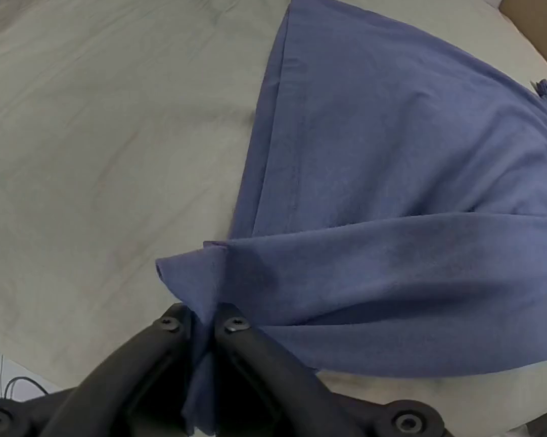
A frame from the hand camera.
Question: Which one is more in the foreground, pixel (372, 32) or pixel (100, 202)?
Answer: pixel (100, 202)

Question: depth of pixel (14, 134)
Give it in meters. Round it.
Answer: roughly 0.14 metres

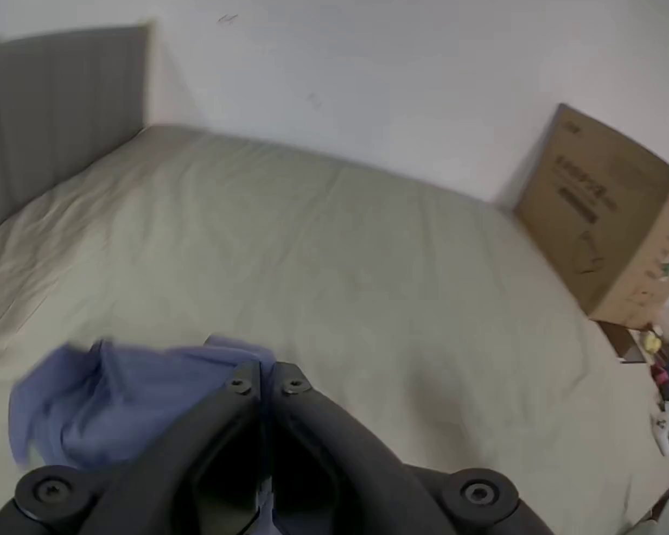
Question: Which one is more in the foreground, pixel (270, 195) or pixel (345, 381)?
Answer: pixel (345, 381)

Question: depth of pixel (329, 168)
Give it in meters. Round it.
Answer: roughly 0.92 metres

